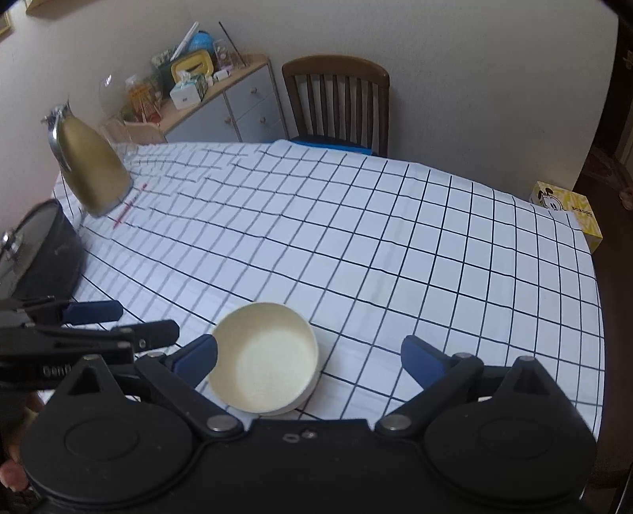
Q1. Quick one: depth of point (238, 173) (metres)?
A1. 0.538 m

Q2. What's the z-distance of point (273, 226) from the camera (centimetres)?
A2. 44.1 cm

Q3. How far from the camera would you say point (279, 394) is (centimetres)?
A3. 28.1 cm

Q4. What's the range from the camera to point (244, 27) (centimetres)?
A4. 88.2 cm

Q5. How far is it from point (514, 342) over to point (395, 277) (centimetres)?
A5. 17.2 cm

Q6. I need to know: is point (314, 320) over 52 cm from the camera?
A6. no

